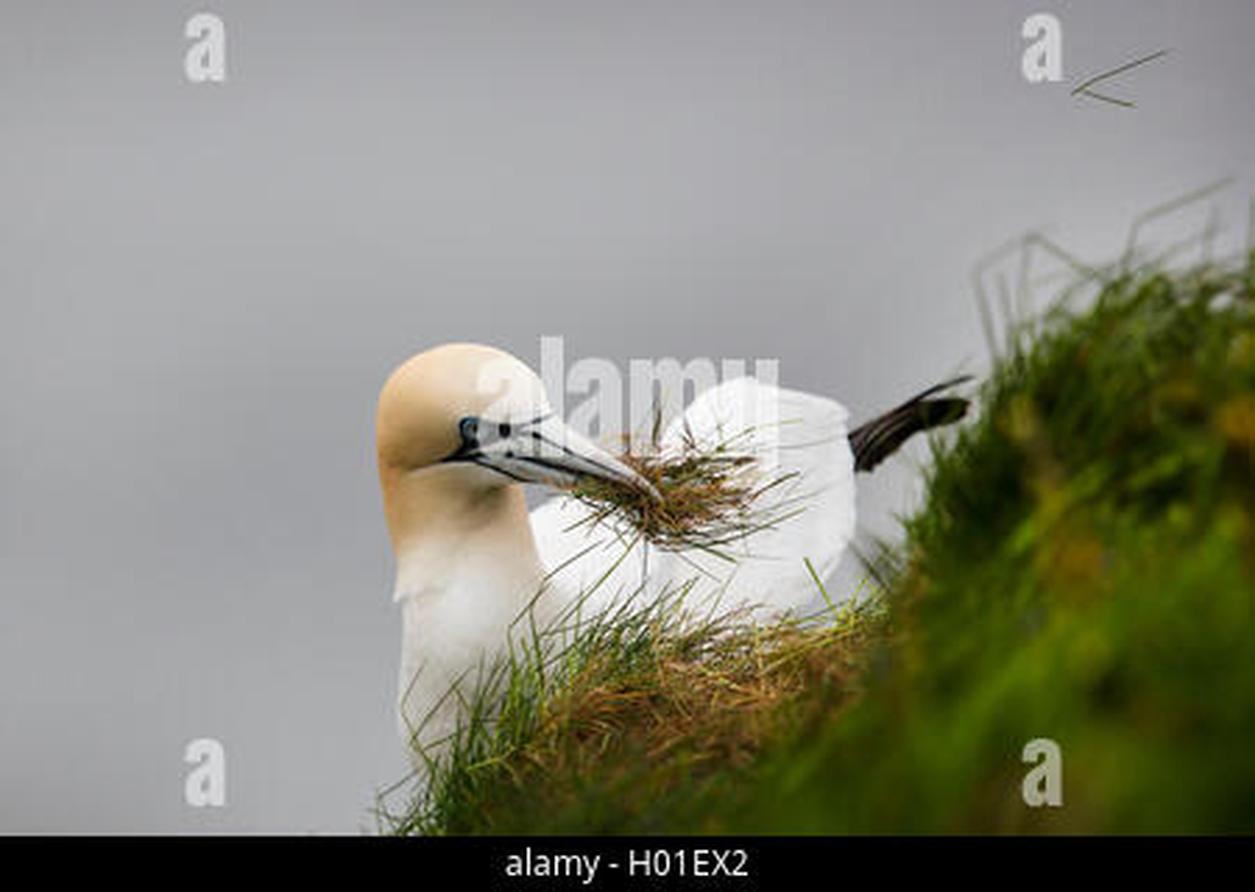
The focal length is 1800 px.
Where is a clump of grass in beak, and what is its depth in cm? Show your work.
Location: (690, 491)
Edge pixels: (570, 489), (787, 500)
Span in the image = sqrt((787 - 570)^2 + (500 - 489)^2) = 217 px
Physical span: about 12.7 cm
Distance = focal length * physical span / span in the image = 1800 * 12.7 / 217 = 105.3 cm
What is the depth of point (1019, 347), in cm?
78.8
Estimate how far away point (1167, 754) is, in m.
0.610
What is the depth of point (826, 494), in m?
1.279
